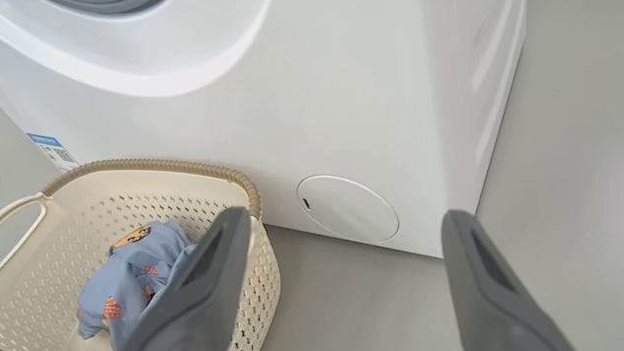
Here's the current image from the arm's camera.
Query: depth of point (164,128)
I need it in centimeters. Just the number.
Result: 50.1
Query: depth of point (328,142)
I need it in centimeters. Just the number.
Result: 40.9
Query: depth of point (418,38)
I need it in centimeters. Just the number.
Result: 29.3
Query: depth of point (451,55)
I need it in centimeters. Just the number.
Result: 33.1
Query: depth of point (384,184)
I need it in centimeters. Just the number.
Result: 42.0
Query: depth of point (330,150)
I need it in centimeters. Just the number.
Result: 41.4
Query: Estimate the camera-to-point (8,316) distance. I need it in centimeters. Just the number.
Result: 50.5
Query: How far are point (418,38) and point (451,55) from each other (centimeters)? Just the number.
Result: 4.9
